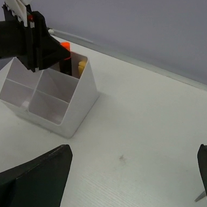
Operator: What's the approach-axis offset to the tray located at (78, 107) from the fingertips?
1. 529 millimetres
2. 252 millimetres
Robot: 2
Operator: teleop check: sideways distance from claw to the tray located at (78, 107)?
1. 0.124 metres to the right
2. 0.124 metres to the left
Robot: 2
